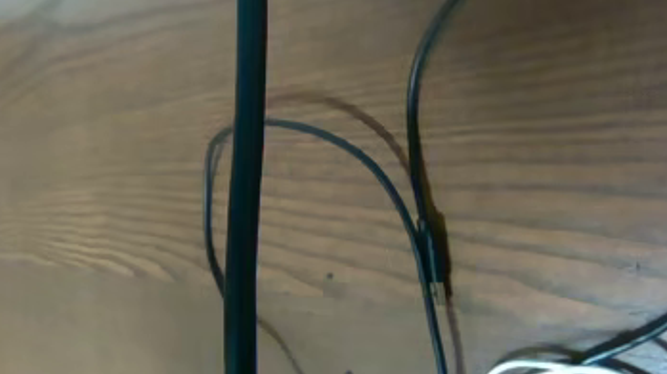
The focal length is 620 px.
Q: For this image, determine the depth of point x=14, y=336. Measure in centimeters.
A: Close to 73.3 cm.
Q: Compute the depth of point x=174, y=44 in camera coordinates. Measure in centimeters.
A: Maybe 46.7 cm.
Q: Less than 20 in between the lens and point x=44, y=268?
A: No.
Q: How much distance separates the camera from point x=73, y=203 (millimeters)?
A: 595 mm from the camera.
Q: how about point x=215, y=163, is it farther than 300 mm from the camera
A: Yes.
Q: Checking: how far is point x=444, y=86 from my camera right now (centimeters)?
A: About 32.6 cm.
